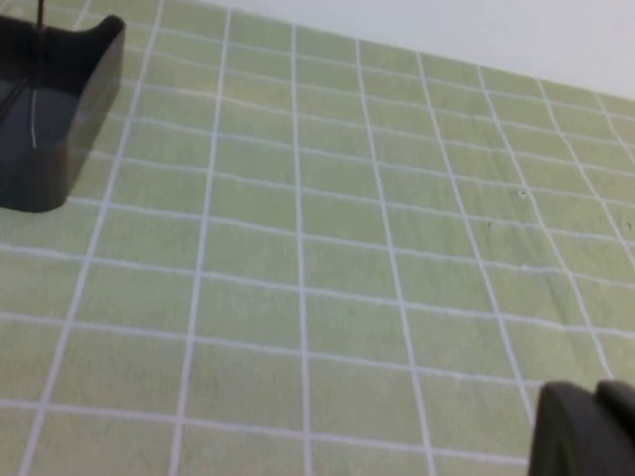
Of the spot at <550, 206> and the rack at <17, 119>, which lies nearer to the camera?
The rack at <17, 119> is nearer the lens.
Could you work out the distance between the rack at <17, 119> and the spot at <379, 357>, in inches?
I'd say 8.9 in.
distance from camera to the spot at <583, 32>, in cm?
About 56.4 cm.
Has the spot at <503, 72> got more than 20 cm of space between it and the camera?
Yes.
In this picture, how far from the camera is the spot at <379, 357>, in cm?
32.9 cm.
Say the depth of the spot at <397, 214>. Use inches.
Approximately 16.2 in.
